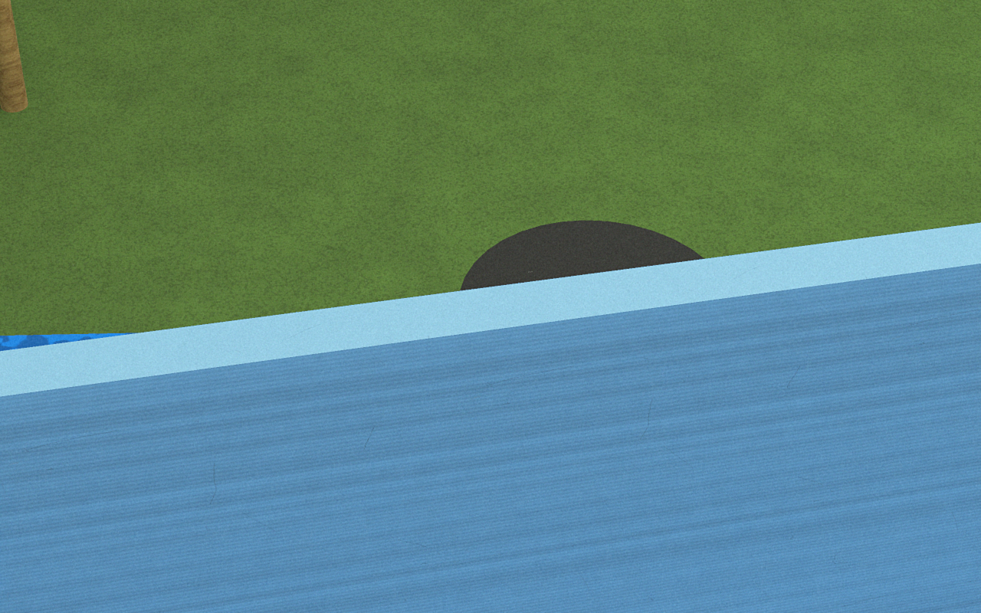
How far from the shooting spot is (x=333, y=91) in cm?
191.1

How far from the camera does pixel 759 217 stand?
1.76 m

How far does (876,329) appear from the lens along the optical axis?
230 millimetres

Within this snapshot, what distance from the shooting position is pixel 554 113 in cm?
189.0

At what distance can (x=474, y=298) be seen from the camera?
0.22m

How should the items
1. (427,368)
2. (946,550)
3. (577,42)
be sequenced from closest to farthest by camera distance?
(427,368), (946,550), (577,42)

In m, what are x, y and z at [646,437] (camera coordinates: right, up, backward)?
(0.020, -0.017, -0.233)

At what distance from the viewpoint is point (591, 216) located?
175.7cm

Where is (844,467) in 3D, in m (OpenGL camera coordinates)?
(0.048, -0.022, -0.246)

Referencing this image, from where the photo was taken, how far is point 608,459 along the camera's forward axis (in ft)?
0.77

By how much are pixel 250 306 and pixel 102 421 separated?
1.44 m

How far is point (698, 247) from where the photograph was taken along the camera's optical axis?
5.657 feet

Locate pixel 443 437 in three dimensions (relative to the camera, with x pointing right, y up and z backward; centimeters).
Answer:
(-0.6, -1.6, -22.4)

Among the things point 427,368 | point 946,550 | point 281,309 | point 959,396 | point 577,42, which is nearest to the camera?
point 427,368

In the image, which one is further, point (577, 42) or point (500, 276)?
point (577, 42)

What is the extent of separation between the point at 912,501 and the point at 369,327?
0.288ft

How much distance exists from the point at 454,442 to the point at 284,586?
0.03 meters

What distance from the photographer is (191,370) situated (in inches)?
8.17

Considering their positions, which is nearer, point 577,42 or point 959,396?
point 959,396

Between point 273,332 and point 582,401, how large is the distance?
0.04 meters

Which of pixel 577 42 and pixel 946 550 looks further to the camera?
pixel 577 42

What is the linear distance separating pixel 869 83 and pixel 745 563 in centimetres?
175.6

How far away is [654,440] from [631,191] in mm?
1567
